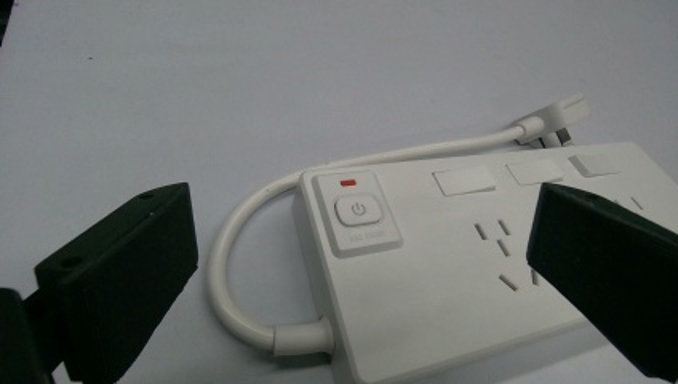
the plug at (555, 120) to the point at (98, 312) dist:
233 mm
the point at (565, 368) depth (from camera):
149 mm
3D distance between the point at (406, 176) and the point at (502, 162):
57 mm
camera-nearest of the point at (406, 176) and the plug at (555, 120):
the point at (406, 176)
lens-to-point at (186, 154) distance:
178 mm
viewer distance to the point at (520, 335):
126 mm
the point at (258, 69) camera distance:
226 mm
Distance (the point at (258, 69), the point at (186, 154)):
81 mm
